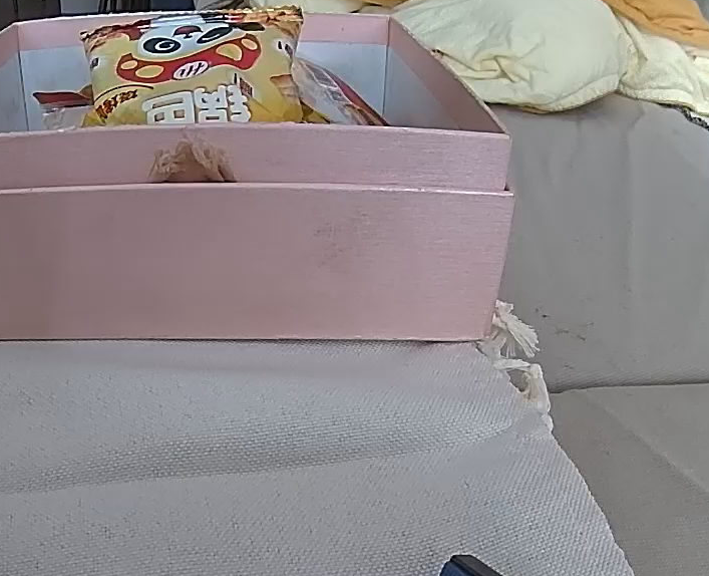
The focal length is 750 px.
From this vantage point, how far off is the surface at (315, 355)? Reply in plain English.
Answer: 22.1 cm.
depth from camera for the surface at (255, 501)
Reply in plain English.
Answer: Close to 16.8 cm.
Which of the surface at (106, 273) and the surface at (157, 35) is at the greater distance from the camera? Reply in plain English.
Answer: Looks like the surface at (157, 35).
